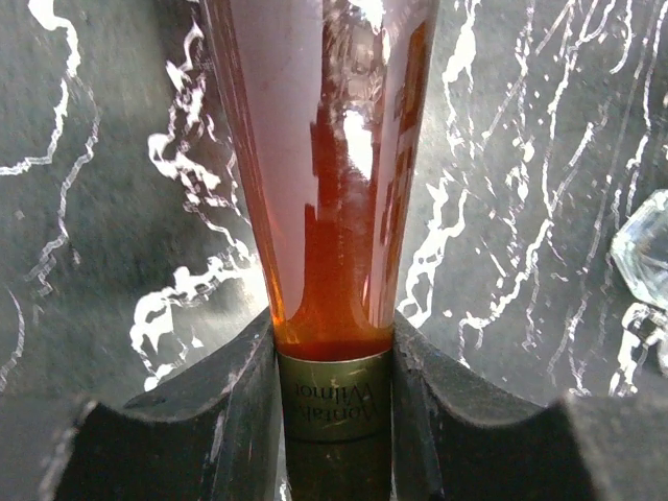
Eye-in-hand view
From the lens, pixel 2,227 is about 6.8in away.
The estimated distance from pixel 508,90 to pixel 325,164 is 7.2in.
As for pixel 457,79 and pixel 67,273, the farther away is pixel 457,79.
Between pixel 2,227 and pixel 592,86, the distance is 11.9in.
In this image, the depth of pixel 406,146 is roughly 4.1in.
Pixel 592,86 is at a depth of 10.1in.
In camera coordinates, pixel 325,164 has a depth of 3.8in.
